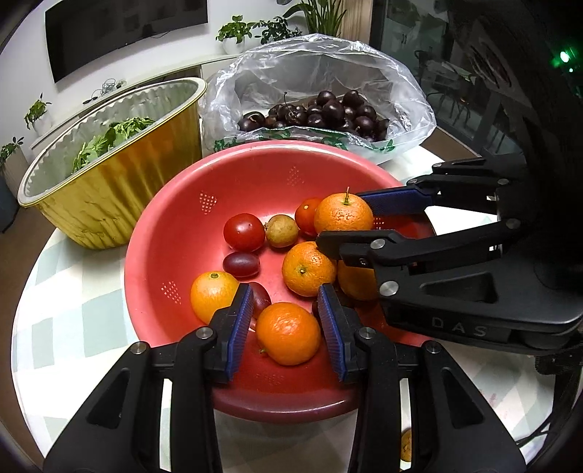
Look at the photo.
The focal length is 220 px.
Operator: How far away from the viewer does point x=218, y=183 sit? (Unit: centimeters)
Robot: Point x=218, y=183 sits about 17.1 centimeters away.
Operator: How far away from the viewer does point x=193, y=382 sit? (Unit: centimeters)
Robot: Point x=193, y=382 sits about 5.1 centimeters away.
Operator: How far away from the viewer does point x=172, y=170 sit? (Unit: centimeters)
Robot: Point x=172, y=170 sits about 17.2 centimeters away.
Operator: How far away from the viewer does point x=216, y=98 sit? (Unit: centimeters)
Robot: Point x=216, y=98 sits about 17.8 centimeters away.
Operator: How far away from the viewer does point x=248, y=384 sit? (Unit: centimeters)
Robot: Point x=248, y=384 sits about 8.3 centimeters away.
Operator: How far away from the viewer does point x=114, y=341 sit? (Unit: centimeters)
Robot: Point x=114, y=341 sits about 12.3 centimeters away.
